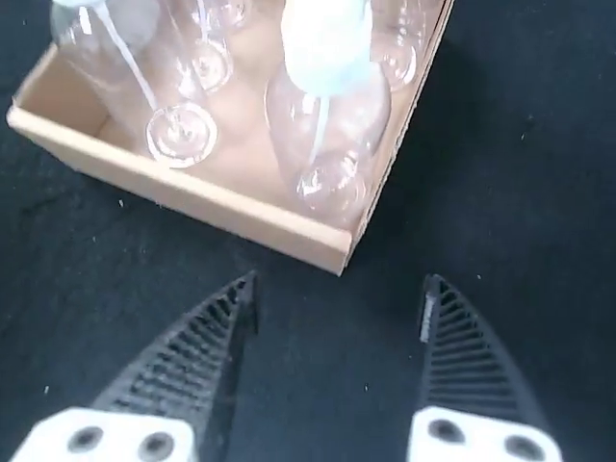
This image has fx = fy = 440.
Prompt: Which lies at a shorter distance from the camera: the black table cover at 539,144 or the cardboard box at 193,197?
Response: cardboard box

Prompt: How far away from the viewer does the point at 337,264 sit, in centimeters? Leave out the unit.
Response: 17.9

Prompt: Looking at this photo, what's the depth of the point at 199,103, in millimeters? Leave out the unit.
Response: 229

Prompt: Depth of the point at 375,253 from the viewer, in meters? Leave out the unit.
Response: 0.203

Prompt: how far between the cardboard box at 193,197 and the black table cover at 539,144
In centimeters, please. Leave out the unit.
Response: 16.4

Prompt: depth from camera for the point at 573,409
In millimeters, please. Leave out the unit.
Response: 179

